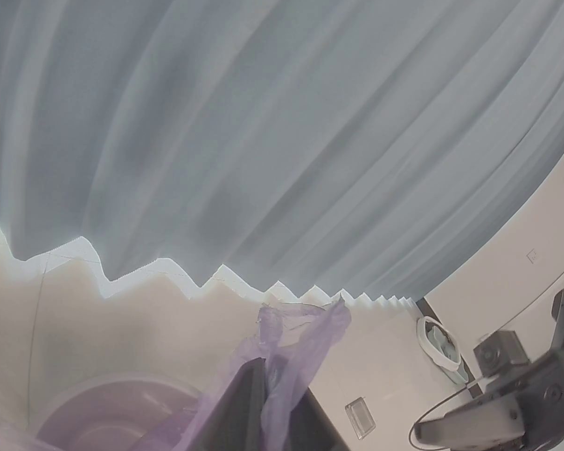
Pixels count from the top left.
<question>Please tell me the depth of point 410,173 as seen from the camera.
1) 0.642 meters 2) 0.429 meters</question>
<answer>1</answer>
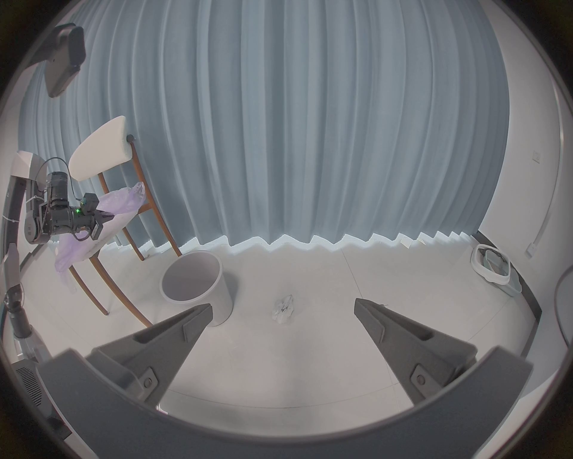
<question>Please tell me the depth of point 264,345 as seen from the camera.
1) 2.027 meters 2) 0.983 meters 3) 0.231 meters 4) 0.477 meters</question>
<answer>4</answer>
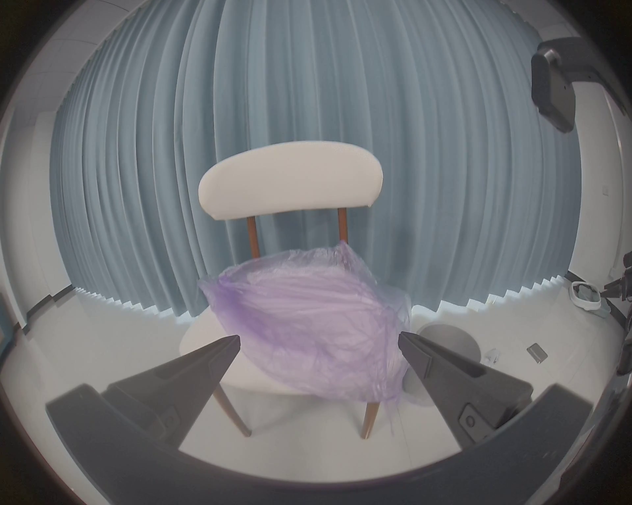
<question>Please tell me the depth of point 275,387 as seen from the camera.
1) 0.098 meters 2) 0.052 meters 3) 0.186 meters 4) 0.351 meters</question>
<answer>3</answer>
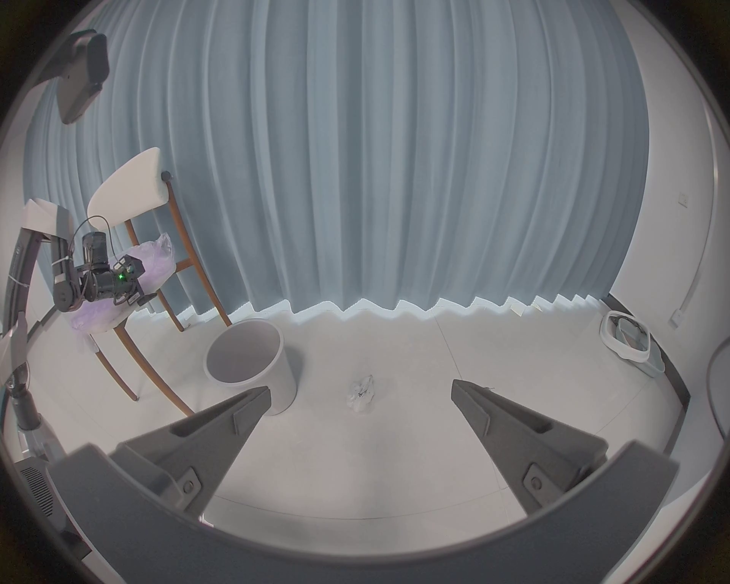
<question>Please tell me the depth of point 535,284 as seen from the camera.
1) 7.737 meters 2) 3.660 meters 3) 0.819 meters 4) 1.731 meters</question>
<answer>3</answer>
